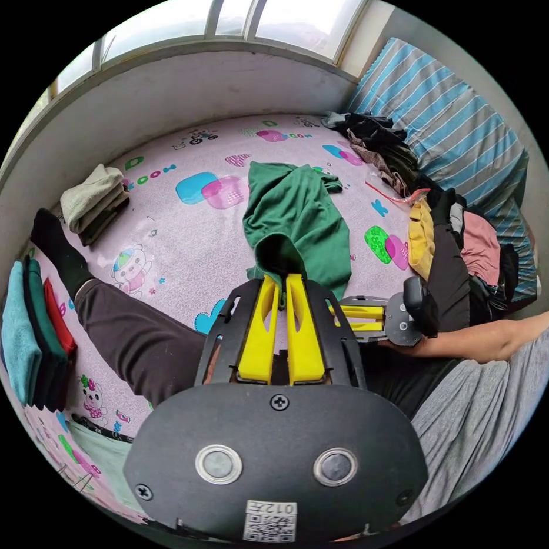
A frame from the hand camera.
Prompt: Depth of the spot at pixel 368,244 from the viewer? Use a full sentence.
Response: Looking through the camera, the spot at pixel 368,244 is about 54.2 cm away.

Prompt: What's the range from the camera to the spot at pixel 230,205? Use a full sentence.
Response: Measured from the camera, the spot at pixel 230,205 is 49.9 cm away.

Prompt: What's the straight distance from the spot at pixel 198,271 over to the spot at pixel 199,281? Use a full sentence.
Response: A straight line from the spot at pixel 198,271 to the spot at pixel 199,281 would be 2.8 cm long.

